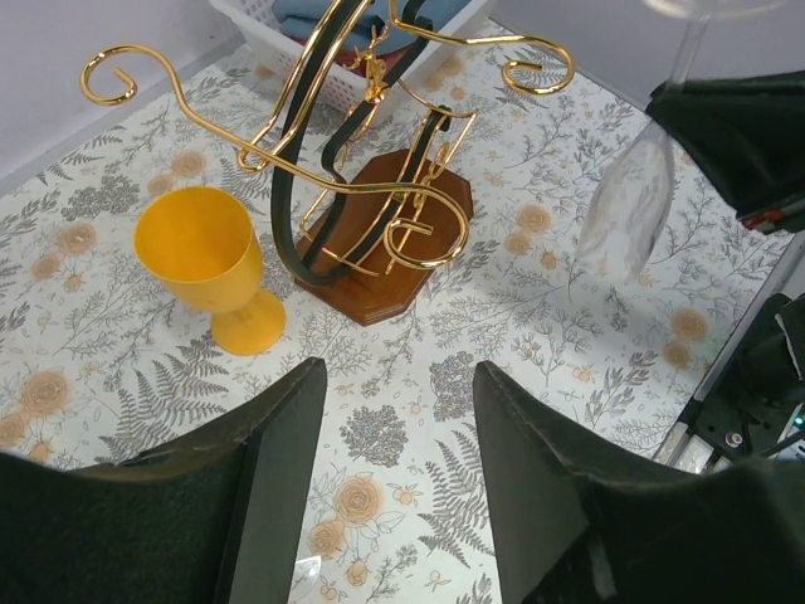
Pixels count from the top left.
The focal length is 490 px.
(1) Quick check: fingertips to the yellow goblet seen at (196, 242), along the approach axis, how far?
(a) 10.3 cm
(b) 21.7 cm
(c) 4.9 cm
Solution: (b)
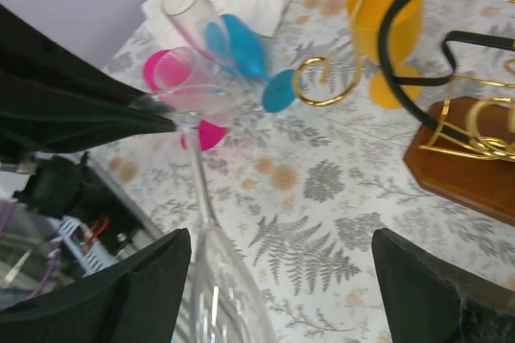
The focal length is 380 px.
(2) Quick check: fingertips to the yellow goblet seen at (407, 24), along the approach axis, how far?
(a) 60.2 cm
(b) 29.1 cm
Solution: (b)
